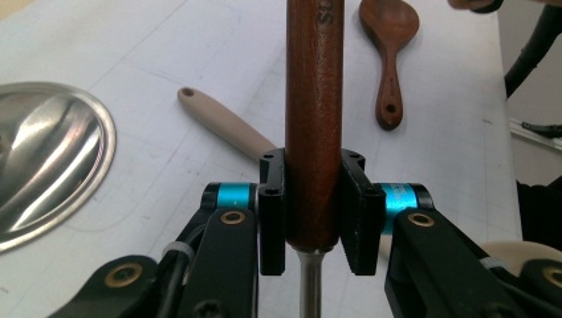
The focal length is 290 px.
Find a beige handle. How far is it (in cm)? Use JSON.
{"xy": [207, 110], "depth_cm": 22.9}
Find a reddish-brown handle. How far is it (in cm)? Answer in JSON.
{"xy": [389, 111], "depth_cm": 26.5}
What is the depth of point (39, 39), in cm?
27.3
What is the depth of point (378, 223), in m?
0.073
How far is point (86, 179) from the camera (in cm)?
20.1
